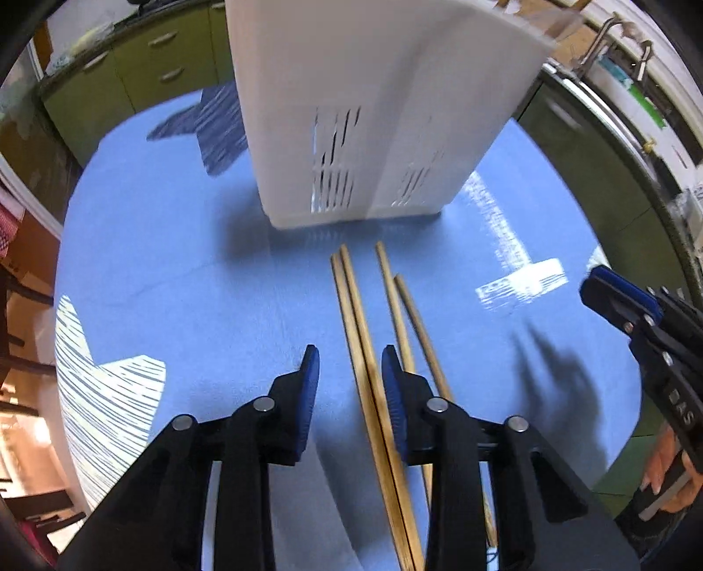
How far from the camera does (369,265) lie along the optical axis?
6.89 inches

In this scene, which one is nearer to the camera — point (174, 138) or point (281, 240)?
point (281, 240)

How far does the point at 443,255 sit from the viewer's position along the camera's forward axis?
186mm

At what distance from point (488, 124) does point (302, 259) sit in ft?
0.449

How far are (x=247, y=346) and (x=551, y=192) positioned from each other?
0.352m

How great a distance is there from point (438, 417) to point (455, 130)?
12.8 centimetres

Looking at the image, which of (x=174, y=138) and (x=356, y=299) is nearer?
(x=356, y=299)

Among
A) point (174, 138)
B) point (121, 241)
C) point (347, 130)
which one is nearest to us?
point (347, 130)

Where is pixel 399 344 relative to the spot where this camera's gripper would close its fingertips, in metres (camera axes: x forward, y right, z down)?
(0.027, 0.030, -0.001)

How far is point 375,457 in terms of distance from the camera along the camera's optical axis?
130mm

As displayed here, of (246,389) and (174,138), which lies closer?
(246,389)

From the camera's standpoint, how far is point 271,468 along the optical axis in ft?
0.403

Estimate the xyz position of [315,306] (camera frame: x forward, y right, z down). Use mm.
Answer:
(161, -20, 11)

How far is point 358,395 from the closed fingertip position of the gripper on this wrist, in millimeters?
30

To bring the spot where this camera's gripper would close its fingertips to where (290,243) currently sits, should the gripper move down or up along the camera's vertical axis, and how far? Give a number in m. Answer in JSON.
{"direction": "up", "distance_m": 0.064}

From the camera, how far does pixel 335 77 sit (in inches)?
3.03

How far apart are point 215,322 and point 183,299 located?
0.029m

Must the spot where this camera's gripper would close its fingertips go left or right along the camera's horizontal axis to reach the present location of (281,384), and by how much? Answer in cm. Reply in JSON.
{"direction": "left", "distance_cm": 2.5}

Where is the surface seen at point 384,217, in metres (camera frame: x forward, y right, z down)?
(0.185, 0.025, -0.050)

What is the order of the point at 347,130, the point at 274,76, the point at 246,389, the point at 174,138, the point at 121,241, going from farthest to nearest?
the point at 174,138 → the point at 121,241 → the point at 246,389 → the point at 347,130 → the point at 274,76

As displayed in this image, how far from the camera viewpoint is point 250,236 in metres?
0.172

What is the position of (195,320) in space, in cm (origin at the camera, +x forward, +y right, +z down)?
(14.7, -9.5, 2.1)

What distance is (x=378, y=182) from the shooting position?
0.478 ft

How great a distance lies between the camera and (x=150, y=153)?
0.636 feet

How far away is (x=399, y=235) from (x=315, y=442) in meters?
0.144

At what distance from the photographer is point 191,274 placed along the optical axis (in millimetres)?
157

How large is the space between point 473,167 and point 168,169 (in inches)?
9.74
